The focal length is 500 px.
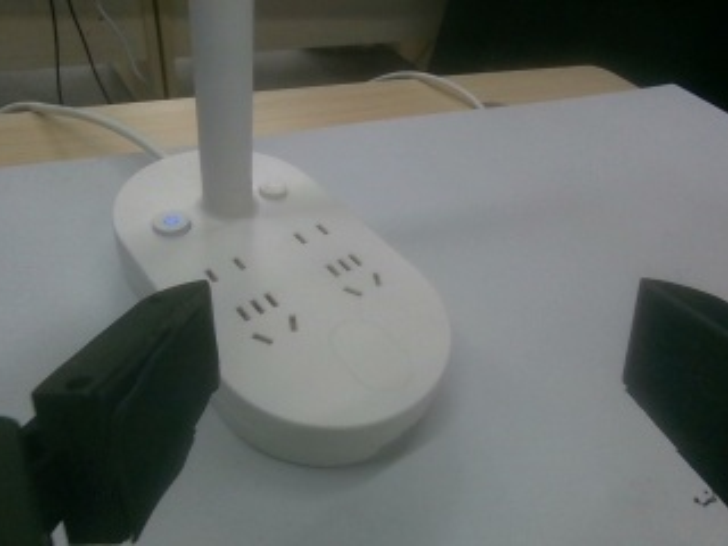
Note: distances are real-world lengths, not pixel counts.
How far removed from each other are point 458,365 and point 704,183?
312 mm

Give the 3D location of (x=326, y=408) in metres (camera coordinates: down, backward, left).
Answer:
(0.046, -0.168, 0.013)

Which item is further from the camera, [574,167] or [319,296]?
[574,167]

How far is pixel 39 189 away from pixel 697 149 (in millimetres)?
513

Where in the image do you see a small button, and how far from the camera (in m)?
[171, 224], 0.217 m

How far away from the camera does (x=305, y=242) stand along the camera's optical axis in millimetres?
225

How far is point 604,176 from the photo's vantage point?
14.80 inches

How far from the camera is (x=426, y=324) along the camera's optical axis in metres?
0.202

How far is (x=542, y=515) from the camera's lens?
183 millimetres

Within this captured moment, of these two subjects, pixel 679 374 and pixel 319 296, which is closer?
pixel 679 374

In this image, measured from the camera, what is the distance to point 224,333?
0.603ft

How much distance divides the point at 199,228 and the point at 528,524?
0.589 feet

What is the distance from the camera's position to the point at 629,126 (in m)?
0.452

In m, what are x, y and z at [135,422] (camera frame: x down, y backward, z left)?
(0.020, -0.066, 0.031)

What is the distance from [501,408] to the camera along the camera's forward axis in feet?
0.700

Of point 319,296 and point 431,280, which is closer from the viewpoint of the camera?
point 319,296

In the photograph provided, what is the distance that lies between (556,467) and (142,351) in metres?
0.183

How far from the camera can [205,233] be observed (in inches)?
8.64
